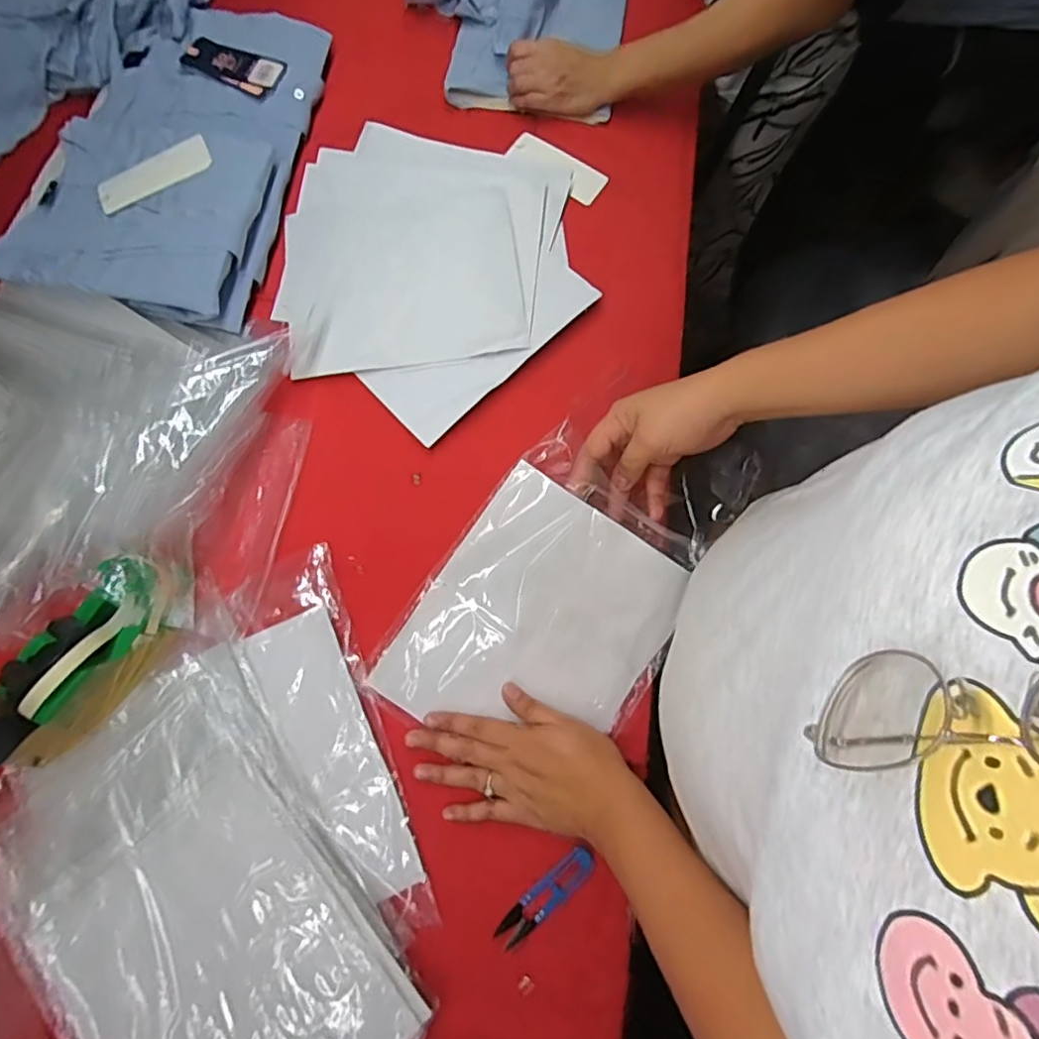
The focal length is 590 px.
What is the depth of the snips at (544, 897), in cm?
50.9
